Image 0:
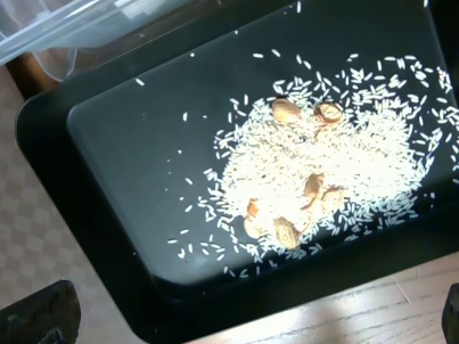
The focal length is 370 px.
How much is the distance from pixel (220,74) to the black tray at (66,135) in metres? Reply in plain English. The 3D distance between pixel (220,74) and the black tray at (66,135) comes to 0.115 m.
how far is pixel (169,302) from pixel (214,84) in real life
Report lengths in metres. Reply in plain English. Measured point to point, pixel (214,84) and pixel (169,302) are 0.171 m apart.
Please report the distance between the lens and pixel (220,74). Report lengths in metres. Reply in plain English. The distance from the camera to pixel (220,74) is 0.242 m.
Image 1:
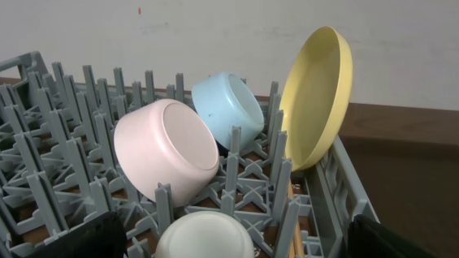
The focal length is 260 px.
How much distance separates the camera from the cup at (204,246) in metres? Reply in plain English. The cup at (204,246) appears at a camera distance of 0.150 m.
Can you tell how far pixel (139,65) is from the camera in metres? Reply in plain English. The scene depth at pixel (139,65) is 0.592 m.
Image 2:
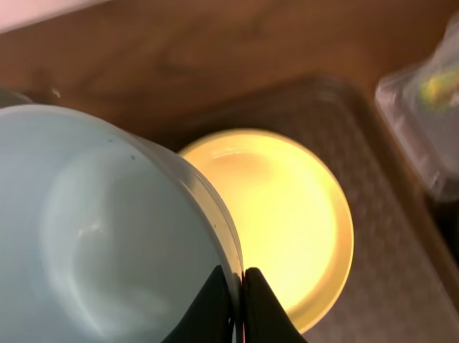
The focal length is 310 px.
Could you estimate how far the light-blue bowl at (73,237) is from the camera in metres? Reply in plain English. The range from the camera to the light-blue bowl at (73,237) is 0.145 m.
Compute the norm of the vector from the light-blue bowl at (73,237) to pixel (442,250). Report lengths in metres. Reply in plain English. In the real scene, the light-blue bowl at (73,237) and pixel (442,250) are separated by 0.304 m, point to point.
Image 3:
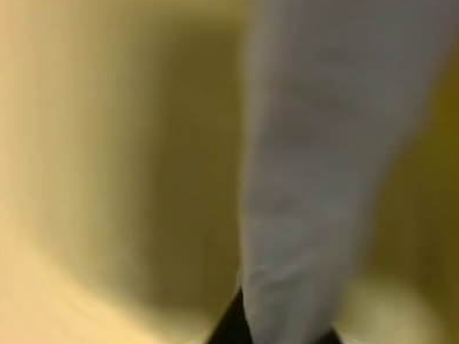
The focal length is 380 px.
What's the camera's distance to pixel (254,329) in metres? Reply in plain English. Pixel (254,329) is at a depth of 0.071 m.
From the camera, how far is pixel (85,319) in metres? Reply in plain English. The range from the camera to pixel (85,319) is 0.112 m.
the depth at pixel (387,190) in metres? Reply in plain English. Pixel (387,190) is at a depth of 0.101 m.
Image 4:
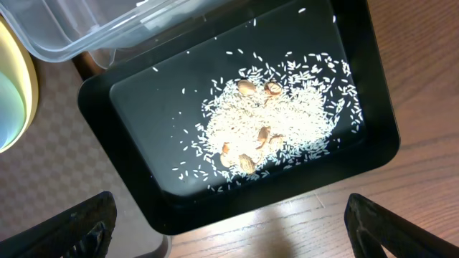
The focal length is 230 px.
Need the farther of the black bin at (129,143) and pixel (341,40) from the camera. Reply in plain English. Between pixel (341,40) and the black bin at (129,143), the one that lies farther from the camera is the black bin at (129,143).
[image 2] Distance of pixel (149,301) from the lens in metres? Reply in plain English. Pixel (149,301) sits 0.143 m from the camera.
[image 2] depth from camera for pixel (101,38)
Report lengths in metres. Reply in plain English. Seen from the camera, pixel (101,38) lies at a depth of 0.344 m.
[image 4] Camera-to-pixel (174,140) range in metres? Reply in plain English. Pixel (174,140) is at a depth of 0.267 m.
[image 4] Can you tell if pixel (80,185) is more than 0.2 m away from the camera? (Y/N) Y.
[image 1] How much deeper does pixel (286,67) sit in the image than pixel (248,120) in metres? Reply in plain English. The extra depth of pixel (286,67) over pixel (248,120) is 0.240 m.
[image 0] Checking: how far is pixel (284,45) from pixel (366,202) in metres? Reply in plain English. The straight-line distance between pixel (284,45) and pixel (366,202) is 0.120 m.
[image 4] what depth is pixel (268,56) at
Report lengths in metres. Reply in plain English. Measured from the camera, pixel (268,56) is 0.236 m away.
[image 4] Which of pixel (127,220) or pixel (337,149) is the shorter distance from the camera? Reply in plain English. Pixel (127,220) and pixel (337,149) differ in depth, and the closer of them is pixel (337,149).
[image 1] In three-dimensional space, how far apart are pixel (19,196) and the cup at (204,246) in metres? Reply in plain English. Going straight from pixel (19,196) to the cup at (204,246) covers 0.263 m.
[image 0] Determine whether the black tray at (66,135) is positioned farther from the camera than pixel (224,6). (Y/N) Y.
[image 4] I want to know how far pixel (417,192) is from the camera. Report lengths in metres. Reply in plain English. Along the camera's viewing axis, pixel (417,192) is 0.277 m out.
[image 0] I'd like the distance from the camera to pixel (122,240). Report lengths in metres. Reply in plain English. Along the camera's viewing axis, pixel (122,240) is 0.279 m out.
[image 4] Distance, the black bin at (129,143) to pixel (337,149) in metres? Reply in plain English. The real-world distance between the black bin at (129,143) and pixel (337,149) is approximately 0.237 m.
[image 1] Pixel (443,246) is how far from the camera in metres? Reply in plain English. Along the camera's viewing axis, pixel (443,246) is 0.281 m out.
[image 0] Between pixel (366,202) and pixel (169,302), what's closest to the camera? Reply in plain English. Between pixel (169,302) and pixel (366,202), the nearer to the camera turns out to be pixel (366,202).
